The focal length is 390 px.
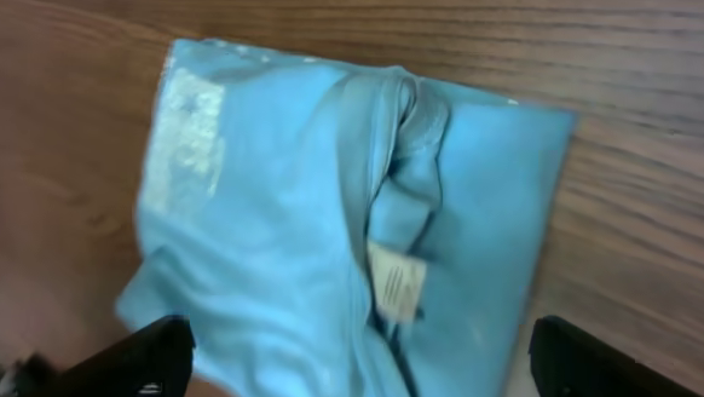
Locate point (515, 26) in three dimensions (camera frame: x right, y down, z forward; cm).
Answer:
(7.5, -7.9, 17.6)

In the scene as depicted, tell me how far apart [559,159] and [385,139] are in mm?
73

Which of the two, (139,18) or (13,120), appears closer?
(139,18)

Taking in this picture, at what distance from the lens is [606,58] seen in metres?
0.160

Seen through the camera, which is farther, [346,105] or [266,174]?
[266,174]

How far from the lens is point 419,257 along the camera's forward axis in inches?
7.22

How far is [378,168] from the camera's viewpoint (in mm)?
161

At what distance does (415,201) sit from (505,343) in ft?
0.246

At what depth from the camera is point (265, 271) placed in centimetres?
22.4

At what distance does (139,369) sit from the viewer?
0.245 feet

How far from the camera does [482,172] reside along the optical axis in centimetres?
17.0

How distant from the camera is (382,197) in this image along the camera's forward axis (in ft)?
0.558

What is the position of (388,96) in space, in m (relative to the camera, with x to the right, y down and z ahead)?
(0.014, -0.039, 0.150)

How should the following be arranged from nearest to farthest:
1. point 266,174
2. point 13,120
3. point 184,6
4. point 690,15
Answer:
point 690,15, point 266,174, point 184,6, point 13,120

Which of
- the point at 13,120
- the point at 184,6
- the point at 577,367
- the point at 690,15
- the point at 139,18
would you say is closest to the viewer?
the point at 577,367

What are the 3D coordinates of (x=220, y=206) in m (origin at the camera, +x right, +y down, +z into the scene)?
(-0.075, 0.004, 0.227)

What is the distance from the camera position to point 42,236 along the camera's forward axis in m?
0.409

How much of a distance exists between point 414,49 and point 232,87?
100 mm

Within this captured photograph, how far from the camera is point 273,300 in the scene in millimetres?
224

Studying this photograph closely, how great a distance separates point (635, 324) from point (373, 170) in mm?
131

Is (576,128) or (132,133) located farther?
(132,133)

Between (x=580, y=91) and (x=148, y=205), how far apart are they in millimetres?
249

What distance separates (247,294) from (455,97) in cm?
16.1
